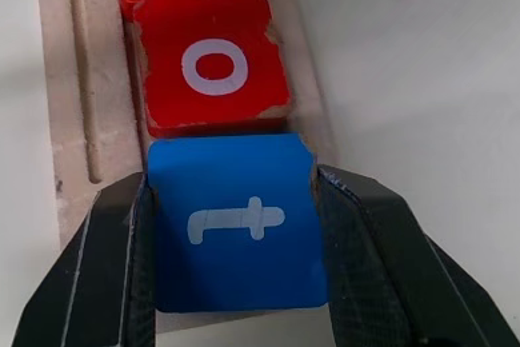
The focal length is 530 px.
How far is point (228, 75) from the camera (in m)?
0.111
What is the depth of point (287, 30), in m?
0.129
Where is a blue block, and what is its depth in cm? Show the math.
Location: (236, 219)
Endpoints: (231, 136), (242, 309)
Size in pixels = √((242 − 231)² + (309 − 136)²) = 173 px
True size ≈ 3.2 cm
Depth = focal length × true size ÷ size in pixels = 530 × 3.2 ÷ 173 = 9.8 cm
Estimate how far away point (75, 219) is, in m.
0.115
